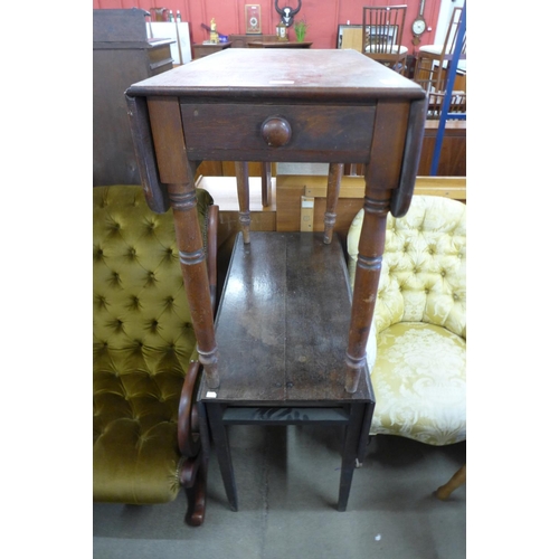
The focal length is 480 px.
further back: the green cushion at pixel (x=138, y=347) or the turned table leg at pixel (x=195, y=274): The green cushion
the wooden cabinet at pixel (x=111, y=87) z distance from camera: 140.9 cm
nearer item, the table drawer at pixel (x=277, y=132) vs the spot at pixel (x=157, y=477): The table drawer at pixel (x=277, y=132)
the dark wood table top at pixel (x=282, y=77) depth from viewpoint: 85.6 cm
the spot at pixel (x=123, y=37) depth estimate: 133.5 cm
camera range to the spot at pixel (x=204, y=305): 101.5 cm
